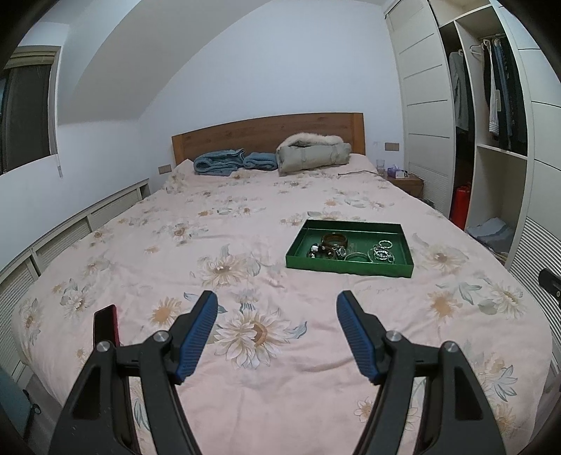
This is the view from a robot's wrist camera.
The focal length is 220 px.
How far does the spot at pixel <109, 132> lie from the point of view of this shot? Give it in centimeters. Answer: Along the camera's viewing axis, the spot at pixel <109, 132> is 140 cm out.
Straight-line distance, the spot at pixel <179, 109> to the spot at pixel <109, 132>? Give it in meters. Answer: The Euclidean distance from the spot at pixel <179, 109> to the spot at pixel <109, 132> measures 0.76 m.
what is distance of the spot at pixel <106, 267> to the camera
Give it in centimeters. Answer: The distance from the camera to the spot at pixel <106, 267> is 57 cm.
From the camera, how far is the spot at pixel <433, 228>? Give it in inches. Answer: The depth of the spot at pixel <433, 228> is 23 in.
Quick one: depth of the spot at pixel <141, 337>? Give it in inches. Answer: The estimated depth of the spot at pixel <141, 337> from the camera is 13 in.
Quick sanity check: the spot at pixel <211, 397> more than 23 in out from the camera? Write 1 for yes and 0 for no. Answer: 0
